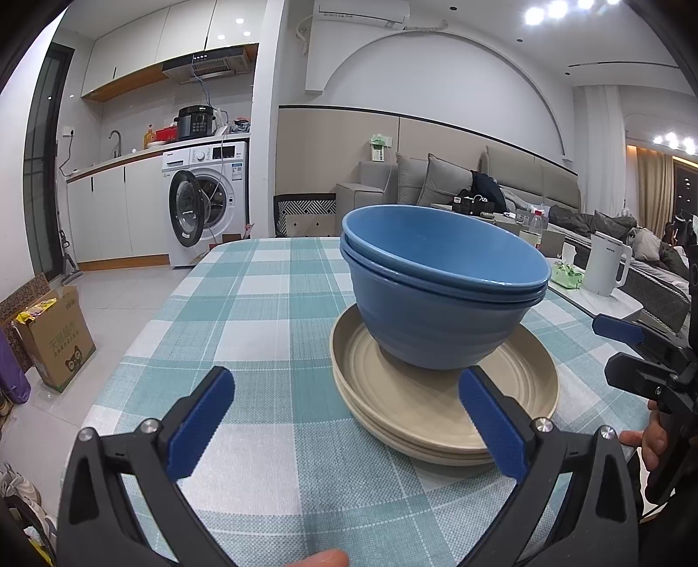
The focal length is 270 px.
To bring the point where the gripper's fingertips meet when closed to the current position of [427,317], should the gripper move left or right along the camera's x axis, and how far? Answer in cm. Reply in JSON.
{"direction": "right", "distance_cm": 4.5}

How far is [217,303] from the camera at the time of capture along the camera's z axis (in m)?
0.33

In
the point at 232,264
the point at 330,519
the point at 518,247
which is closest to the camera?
the point at 330,519

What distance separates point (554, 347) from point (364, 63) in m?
2.54

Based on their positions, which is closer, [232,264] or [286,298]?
[286,298]

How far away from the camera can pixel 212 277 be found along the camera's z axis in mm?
416

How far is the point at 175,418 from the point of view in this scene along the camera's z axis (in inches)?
2.59

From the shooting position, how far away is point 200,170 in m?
1.40

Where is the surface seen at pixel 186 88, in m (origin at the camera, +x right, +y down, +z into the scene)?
(-1.420, -1.787, 1.536)

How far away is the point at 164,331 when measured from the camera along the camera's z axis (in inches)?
10.16

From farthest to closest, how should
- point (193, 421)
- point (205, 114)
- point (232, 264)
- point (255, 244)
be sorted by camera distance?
point (205, 114)
point (255, 244)
point (232, 264)
point (193, 421)

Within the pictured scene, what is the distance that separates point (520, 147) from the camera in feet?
7.19

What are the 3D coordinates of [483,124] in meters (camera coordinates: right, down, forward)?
(1.378, -1.670, 2.064)

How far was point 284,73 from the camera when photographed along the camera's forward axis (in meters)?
1.68

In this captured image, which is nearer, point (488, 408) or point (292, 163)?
point (488, 408)

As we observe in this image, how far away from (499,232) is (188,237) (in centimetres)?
165.5

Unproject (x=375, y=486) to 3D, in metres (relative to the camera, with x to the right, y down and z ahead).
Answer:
(0.018, 0.120, 0.131)

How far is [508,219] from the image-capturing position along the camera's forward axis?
119.1 centimetres

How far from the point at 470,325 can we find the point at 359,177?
7.175 ft

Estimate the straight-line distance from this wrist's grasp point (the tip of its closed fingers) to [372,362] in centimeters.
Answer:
8.6

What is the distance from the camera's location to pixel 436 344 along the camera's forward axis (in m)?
0.16

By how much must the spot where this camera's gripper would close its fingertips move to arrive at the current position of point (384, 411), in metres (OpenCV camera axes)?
(0.025, 0.047, 0.035)

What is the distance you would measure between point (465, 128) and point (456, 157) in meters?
0.33

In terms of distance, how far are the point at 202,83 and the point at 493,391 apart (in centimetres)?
266.7

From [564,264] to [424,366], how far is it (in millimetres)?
908

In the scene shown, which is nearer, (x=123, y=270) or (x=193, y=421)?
(x=193, y=421)

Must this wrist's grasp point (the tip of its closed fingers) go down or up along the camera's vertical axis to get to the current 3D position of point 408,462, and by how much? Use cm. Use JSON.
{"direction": "down", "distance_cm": 7.9}
